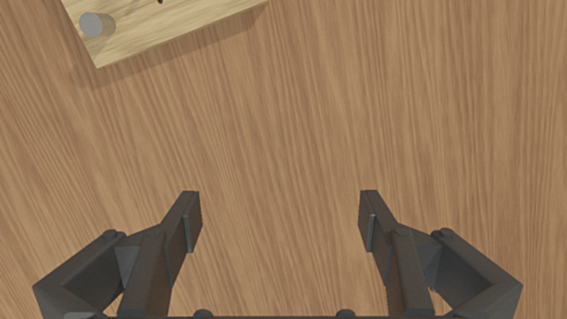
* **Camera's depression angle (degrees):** 70
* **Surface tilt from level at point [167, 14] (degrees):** 0
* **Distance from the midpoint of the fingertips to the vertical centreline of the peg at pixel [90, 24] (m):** 0.17
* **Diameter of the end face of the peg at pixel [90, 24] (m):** 0.02
